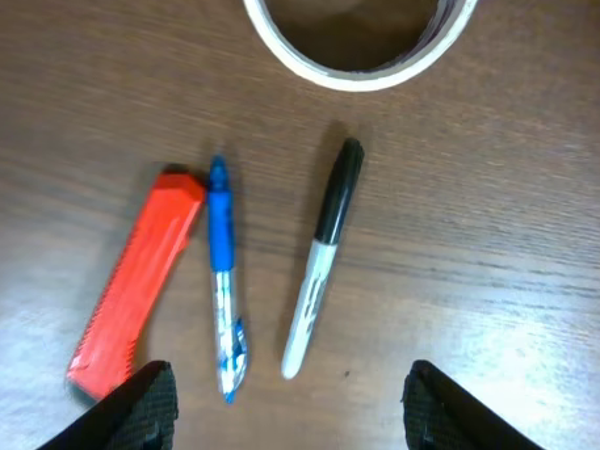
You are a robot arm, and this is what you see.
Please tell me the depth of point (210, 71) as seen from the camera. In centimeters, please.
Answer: 19
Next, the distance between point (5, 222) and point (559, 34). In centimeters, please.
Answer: 28
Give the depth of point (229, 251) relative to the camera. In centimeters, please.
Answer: 21
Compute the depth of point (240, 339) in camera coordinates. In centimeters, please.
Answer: 24
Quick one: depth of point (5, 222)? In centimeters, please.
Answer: 21
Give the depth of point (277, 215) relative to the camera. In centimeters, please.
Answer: 21
